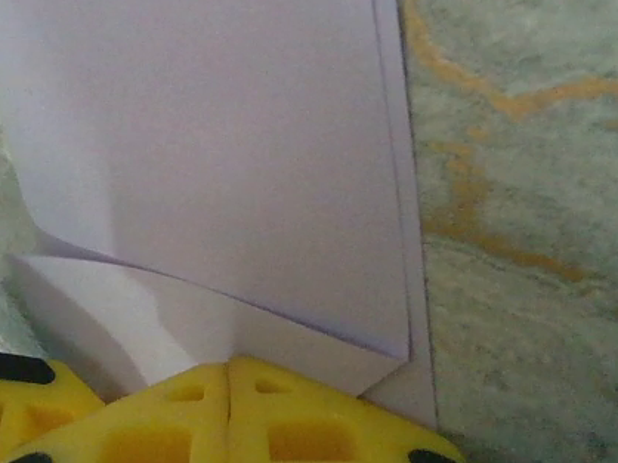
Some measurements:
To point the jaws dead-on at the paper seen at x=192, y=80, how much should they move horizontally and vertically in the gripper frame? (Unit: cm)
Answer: Shift 0.5 centimetres to the left and 4.9 centimetres up.
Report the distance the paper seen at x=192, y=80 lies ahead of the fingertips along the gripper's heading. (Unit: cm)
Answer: 0.9 centimetres more.
